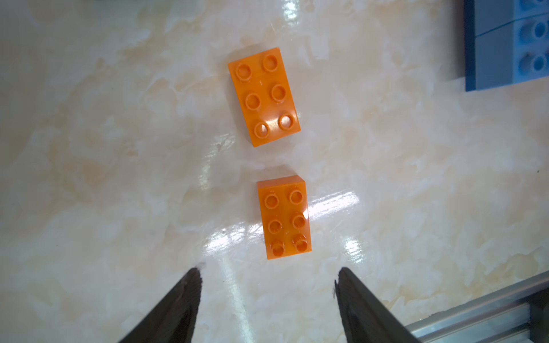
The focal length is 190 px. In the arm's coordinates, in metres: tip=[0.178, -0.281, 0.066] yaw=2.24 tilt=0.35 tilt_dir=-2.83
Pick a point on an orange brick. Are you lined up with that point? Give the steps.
Orange brick: pixel (258, 73)
Going straight down, the gripper lands at: (265, 241)
Offset right in the picture ≈ -0.004 m
Offset up in the picture ≈ 0.099 m
Picture right, in the arm's axes = (cos(yaw), sin(yaw)) = (cos(2.24), sin(2.24)) = (-0.620, 0.784)
Picture up, in the arm's axes = (-sin(yaw), cos(yaw)) = (-0.784, -0.620)
Move = offset right × picture right + offset up × picture up = -0.004 × (-0.620, 0.784) + 0.099 × (-0.784, -0.620) = (-0.075, -0.065) m
Target = tip + move = (0.178, -0.281) + (-0.075, -0.065) = (0.103, -0.346) m
Distance to move = √((-0.075)² + (-0.065)²) = 0.099 m
Lined up (within 0.02 m)? 0.099 ≥ 0.02, so no
